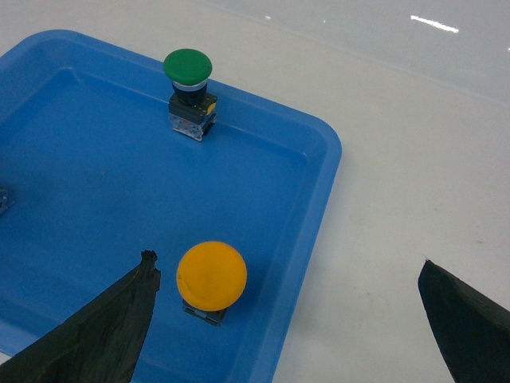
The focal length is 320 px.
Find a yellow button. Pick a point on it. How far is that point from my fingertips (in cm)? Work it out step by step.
Where the fingertips would meet: at (287, 271), depth ~ 10.1 cm
Yellow button: at (211, 275), depth ~ 17.3 cm
Forward = object depth - fingertip depth = 17.3 - 10.1 = 7.2 cm
Right of the fingertips ~ -3.5 cm
Down from the fingertips ~ 1.8 cm
Distance = sqrt(forward**2 + right**2 + down**2) = sqrt(7.2**2 + (-3.5)**2 + 1.8**2) = 8.2 cm
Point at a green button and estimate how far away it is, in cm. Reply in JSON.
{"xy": [188, 67], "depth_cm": 24.7}
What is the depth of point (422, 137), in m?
0.347
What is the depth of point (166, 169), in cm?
28.9
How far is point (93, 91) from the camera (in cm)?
32.5
